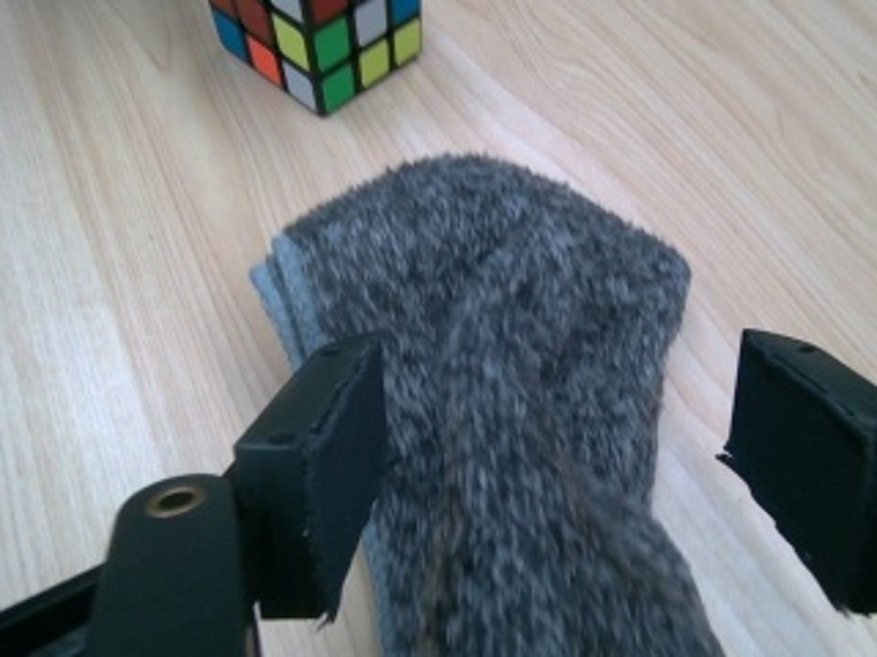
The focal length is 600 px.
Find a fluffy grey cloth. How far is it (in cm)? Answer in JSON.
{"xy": [519, 294], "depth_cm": 14.7}
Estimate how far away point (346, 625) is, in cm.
14.9
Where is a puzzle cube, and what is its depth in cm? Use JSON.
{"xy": [327, 47], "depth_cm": 20.6}
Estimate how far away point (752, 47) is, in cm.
28.9
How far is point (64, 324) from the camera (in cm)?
17.3
